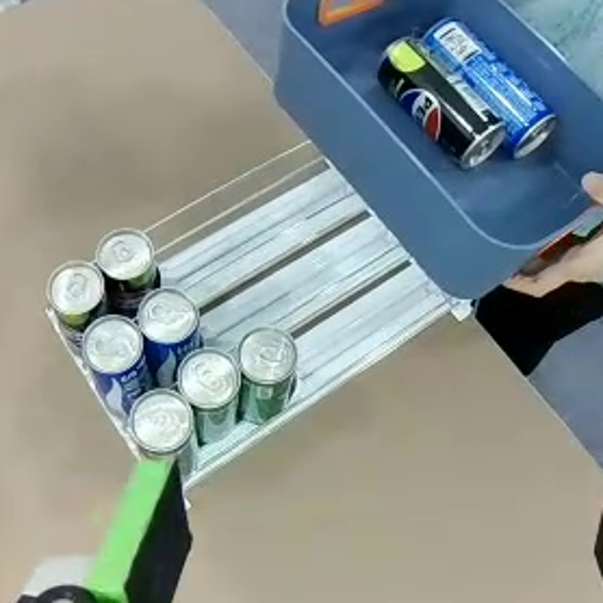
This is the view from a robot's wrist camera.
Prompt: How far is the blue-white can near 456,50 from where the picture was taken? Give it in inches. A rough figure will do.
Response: Roughly 25in.

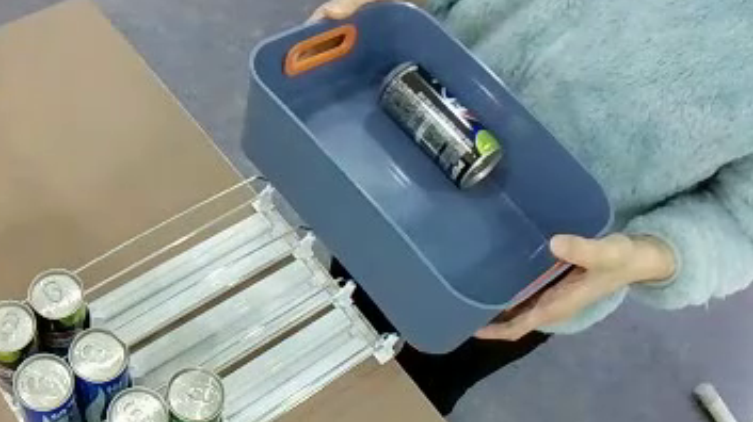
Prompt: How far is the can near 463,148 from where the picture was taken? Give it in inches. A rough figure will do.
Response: Roughly 26in.

